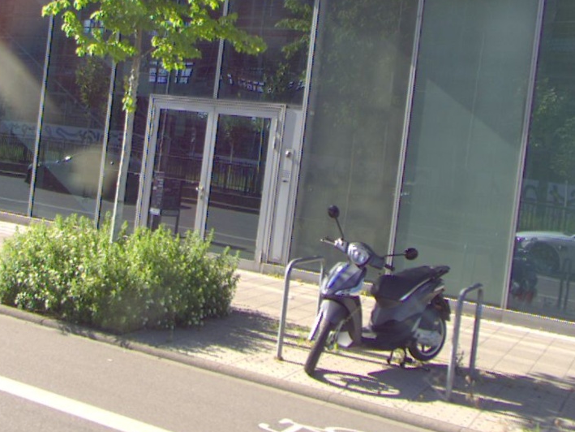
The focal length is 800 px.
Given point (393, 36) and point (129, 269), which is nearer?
point (129, 269)

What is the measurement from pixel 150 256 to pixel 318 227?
4220 millimetres

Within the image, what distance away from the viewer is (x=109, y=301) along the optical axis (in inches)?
295

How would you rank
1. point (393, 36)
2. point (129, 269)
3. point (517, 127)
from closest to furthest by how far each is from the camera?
point (129, 269) → point (517, 127) → point (393, 36)

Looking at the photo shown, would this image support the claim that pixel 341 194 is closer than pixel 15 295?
No

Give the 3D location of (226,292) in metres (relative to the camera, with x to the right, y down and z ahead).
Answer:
(-0.69, 0.80, 8.76)

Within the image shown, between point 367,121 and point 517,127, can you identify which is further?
point 367,121

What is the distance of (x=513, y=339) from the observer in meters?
9.62

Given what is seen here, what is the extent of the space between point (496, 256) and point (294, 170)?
296cm

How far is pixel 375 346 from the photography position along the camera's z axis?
7145mm

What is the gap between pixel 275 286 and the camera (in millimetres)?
10984

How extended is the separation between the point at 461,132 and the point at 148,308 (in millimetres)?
5138

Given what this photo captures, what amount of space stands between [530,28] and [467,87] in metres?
1.01

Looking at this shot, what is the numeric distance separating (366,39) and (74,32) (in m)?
4.51

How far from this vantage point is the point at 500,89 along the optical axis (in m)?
10.5

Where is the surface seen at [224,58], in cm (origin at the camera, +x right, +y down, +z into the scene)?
(-100, -235, 1228)

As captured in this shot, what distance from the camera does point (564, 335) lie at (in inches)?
401

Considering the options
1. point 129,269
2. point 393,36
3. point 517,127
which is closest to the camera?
point 129,269

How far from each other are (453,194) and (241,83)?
351 cm

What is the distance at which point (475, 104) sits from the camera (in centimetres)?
1066

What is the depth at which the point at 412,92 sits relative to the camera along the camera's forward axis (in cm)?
1096

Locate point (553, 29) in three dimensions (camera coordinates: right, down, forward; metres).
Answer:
(3.23, -2.22, 10.27)

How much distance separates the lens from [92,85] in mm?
38036
